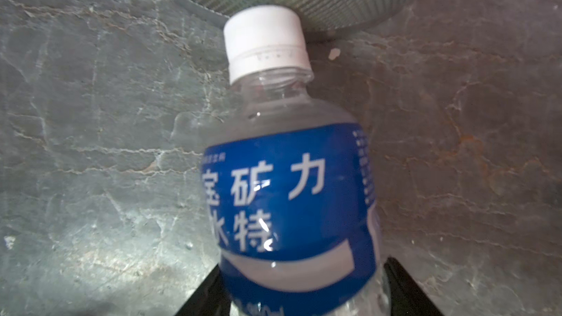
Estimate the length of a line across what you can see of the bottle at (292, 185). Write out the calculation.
True size ≈ 5.0 cm
Endpoints: (206, 199), (369, 173)
Size in pixels = √((369 − 206)² + (199 − 173)²) = 165 px
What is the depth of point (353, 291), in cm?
6.7
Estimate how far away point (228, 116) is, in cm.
12.4
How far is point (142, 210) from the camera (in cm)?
11.9
